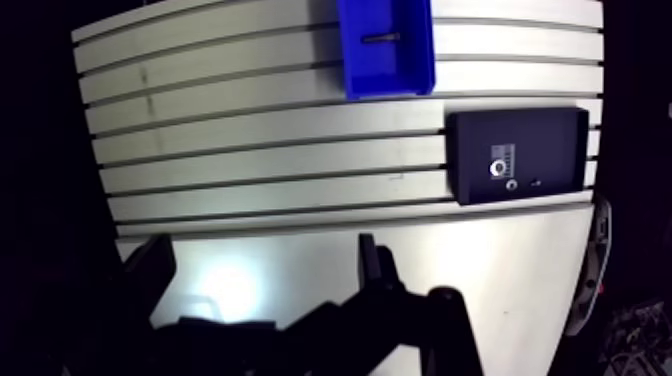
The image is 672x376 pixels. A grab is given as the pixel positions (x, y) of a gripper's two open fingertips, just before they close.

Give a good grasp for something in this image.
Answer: [[377, 25], [381, 50]]

